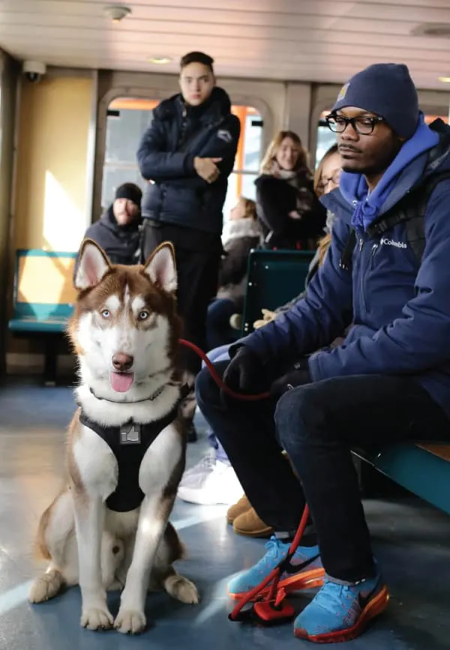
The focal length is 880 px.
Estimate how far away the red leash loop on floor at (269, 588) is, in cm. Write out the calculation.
Edges: (308, 509), (230, 620)
Physical size: about 40.3 cm
Size in pixels = sqrt((308 - 230)^2 + (620 - 509)^2) = 136 px
Distance = focal length * physical size / size in pixels = 880 * 40.3 / 136 = 260.8 cm
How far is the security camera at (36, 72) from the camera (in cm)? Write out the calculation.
Edges: (22, 71), (46, 71)
Physical size: about 21.2 cm
Size in pixels = 46 - 22 = 24 px
Distance = focal length * physical size / size in pixels = 880 * 21.2 / 24 = 777.3 cm
